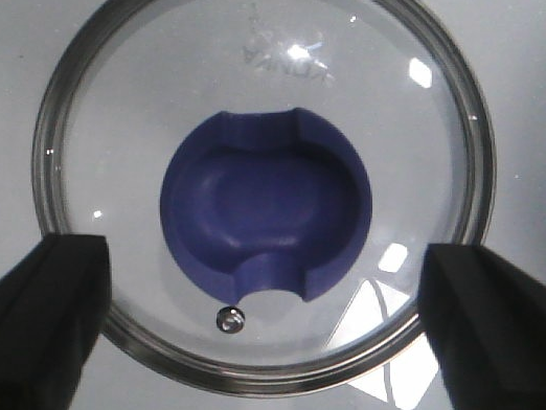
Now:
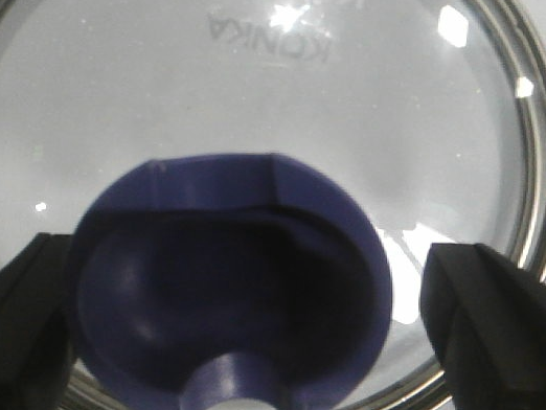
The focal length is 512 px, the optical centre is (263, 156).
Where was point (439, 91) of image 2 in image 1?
[404, 108]
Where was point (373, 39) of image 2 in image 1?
[359, 69]
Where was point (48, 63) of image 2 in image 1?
[130, 73]
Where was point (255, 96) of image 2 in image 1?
[274, 104]
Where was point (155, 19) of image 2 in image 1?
[208, 47]
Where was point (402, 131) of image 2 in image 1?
[378, 135]
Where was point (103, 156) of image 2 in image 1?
[160, 142]
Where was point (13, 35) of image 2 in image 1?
[108, 52]
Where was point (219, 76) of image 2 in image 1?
[249, 89]
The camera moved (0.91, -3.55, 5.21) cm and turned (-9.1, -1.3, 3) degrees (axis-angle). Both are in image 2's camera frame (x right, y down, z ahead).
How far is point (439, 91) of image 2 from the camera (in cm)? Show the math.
In image 1: (404, 108)
Lens distortion: small
Corrected for the turn = (404, 108) rotated by (9.1, 1.3, -3) degrees = (416, 15)
Parallax in y = 15 − 91 = -76 px
Pixels from centre = 15 − 156 = -141 px
Depth = (focal length × move down − pixels from centre × move ahead) ÷ parallax = (512 × (-3.55) − (-141) × 5.21) ÷ (-76) = (-1817.6 − (-734.61)) ÷ (-76) = -1082.99 ÷ (-76) = 14.2 cm
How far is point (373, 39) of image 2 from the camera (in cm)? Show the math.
In image 1: (359, 69)
Lens distortion: small
Corrected for the turn = (359, 69) rotated by (9.1, 1.3, -3) degrees = (368, -24)
Parallax in y = -24 − 39 = -63 px
Pixels from centre = -24 − 156 = -180 px
Depth = (focal length × move down − pixels from centre × move ahead) ÷ parallax = (512 × (-3.55) − (-180) × 5.21) ÷ (-63) = (-1817.6 − (-937.8)) ÷ (-63) = -879.8 ÷ (-63) = 14.0 cm
